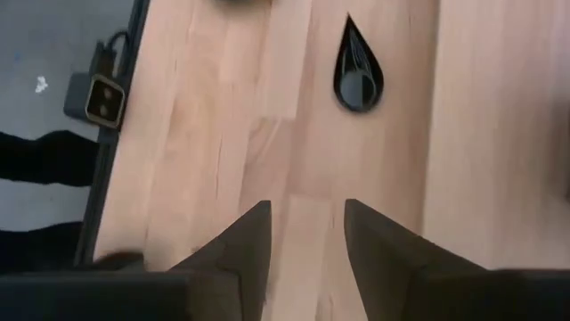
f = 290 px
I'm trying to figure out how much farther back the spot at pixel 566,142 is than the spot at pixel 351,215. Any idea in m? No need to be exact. 0.04
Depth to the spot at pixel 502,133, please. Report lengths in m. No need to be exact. 0.14
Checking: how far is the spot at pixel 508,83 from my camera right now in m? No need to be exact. 0.14
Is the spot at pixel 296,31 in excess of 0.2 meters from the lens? Yes
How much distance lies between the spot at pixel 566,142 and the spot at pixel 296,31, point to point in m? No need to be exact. 0.26
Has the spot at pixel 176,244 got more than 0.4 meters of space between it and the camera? No
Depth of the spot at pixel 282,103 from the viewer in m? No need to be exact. 0.31
